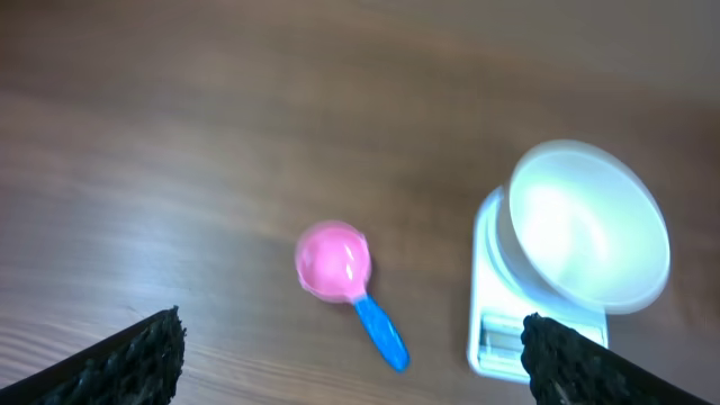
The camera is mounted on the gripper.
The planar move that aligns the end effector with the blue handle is 0.9 inches to the right and 7.8 inches down.
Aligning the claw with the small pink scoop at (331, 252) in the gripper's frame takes 1.2 inches to the left and 5.8 inches down.
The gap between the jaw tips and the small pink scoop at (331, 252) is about 11.8 inches.
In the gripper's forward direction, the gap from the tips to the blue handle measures 7.6 inches.
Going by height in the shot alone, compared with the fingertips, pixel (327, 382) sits lower.
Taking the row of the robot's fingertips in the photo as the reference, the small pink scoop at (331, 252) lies above it.
